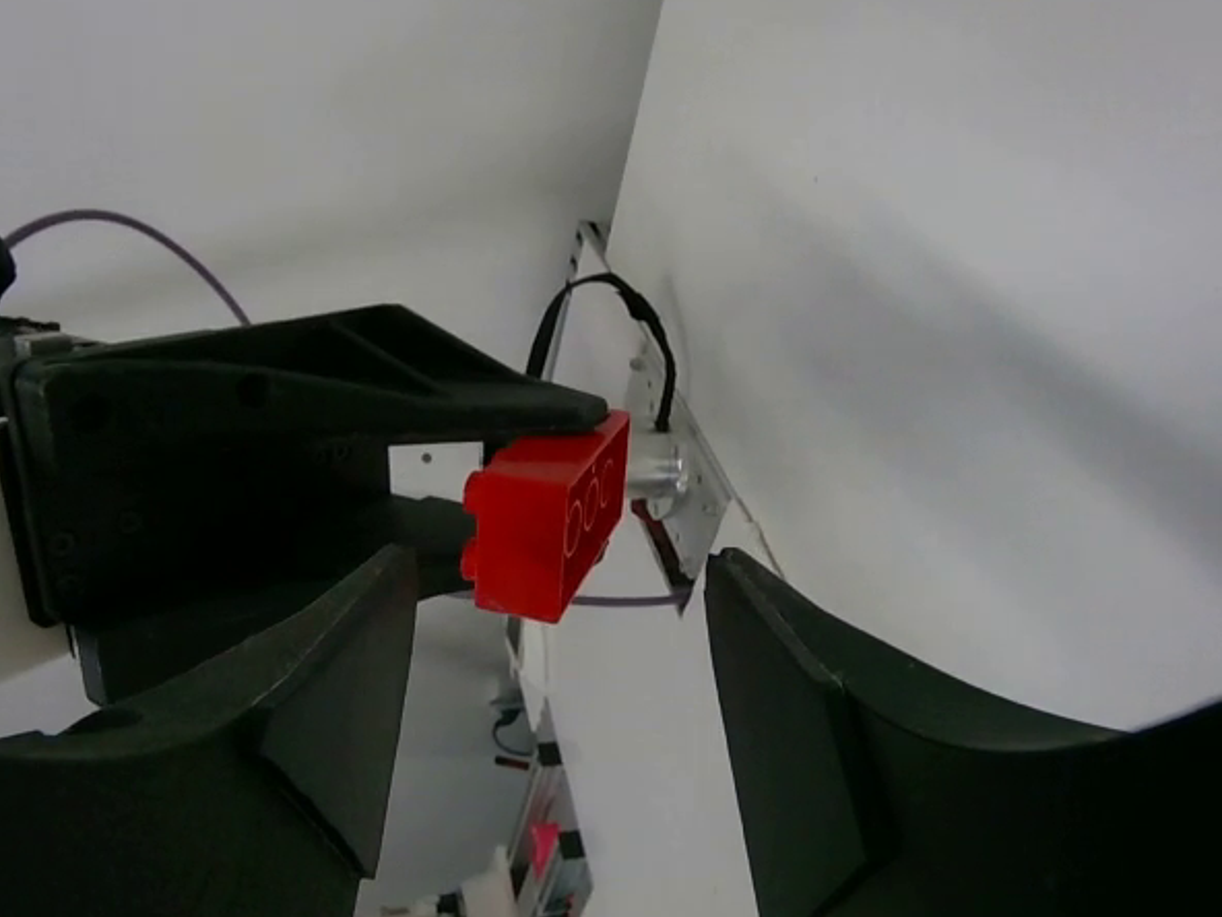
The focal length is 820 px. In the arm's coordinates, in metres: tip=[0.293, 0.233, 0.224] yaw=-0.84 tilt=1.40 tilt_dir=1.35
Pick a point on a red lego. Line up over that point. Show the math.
Red lego: at (545, 515)
Going straight down, the gripper lands: right of the picture
Error right in the picture ≈ -0.020 m
Error up in the picture ≈ 0.008 m
Picture right, in the arm's axes = (cos(yaw), sin(yaw)) = (cos(-0.84), sin(-0.84)) = (0.667, -0.745)
Picture up, in the arm's axes = (-sin(yaw), cos(yaw)) = (0.745, 0.667)
Move = error right × picture right + error up × picture up = -0.020 × (0.667, -0.745) + 0.008 × (0.745, 0.667) = (-0.007, 0.020) m
Target = tip + move = (0.293, 0.233) + (-0.007, 0.020) = (0.286, 0.253) m
Length of the move = √((-0.007)² + 0.020²) = 0.021 m
Lined up before the move (within 0.02 m)? 0.021 ≥ 0.02, so no
